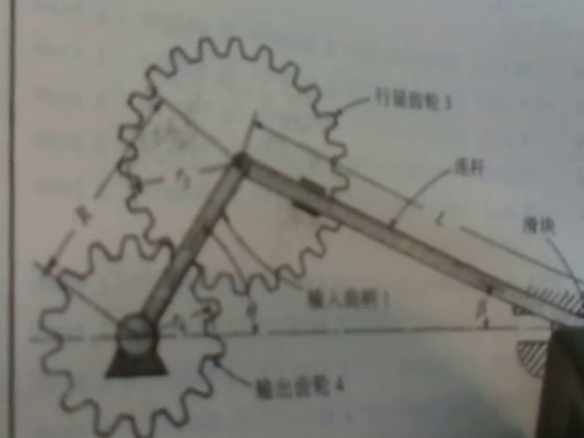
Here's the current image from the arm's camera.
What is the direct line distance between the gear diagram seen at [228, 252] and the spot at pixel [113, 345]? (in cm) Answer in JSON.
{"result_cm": 2}
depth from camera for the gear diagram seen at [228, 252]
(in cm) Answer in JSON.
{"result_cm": 11}
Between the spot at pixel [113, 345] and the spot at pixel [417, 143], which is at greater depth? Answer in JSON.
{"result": "spot at pixel [417, 143]"}
